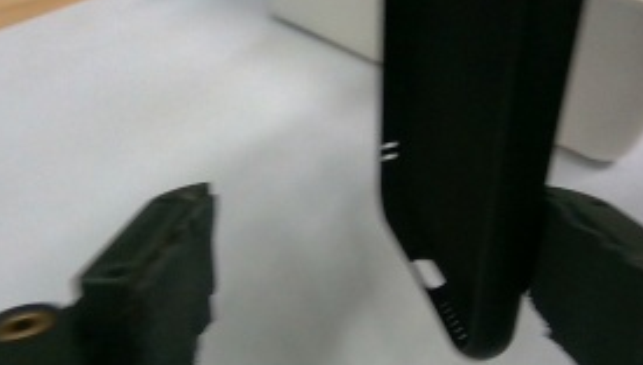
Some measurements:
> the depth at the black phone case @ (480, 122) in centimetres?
8.8 centimetres
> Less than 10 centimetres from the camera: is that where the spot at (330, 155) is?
no
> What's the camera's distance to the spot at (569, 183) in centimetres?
27.8 centimetres
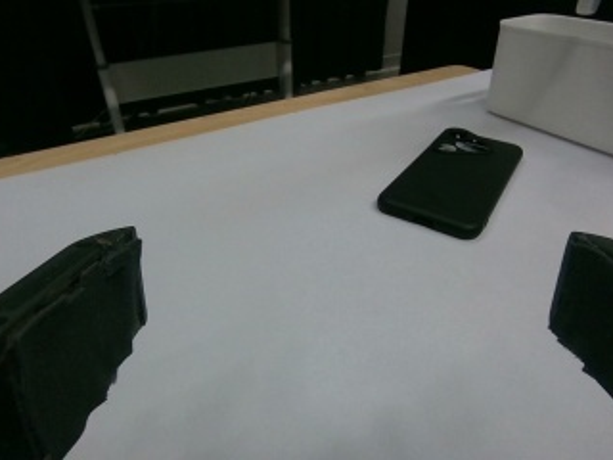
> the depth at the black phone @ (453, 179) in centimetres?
33.1 centimetres
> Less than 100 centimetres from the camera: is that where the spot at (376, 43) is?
no
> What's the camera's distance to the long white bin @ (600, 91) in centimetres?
37.2 centimetres
